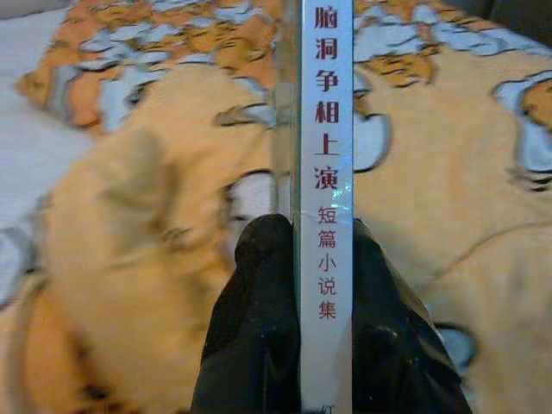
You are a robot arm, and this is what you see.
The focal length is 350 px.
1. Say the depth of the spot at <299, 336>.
0.062 meters or so.
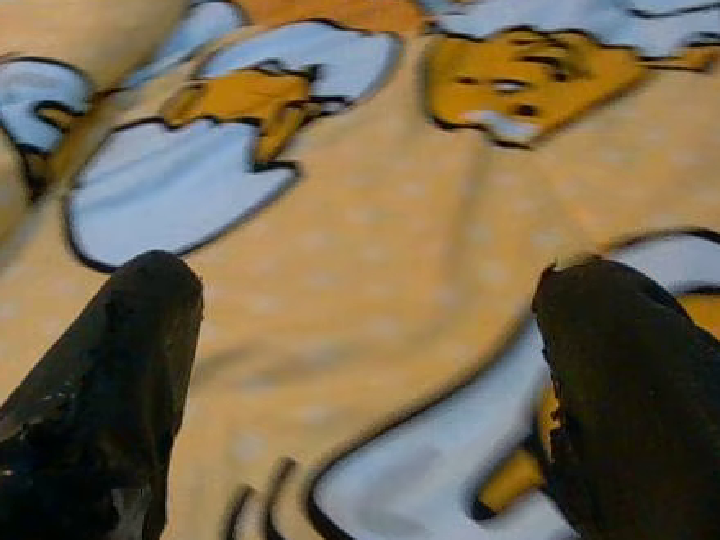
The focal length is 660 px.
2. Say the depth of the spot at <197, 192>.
0.346 meters or so.
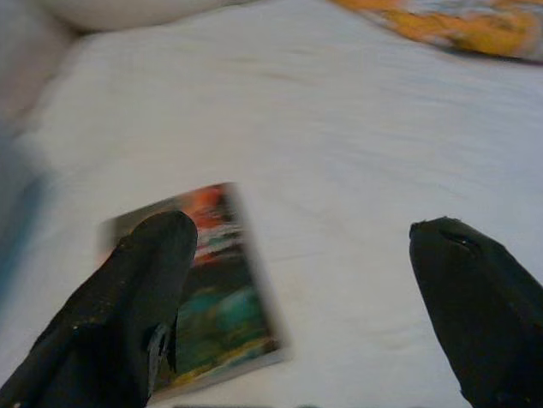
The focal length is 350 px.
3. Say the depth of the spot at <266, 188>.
0.422 meters or so.
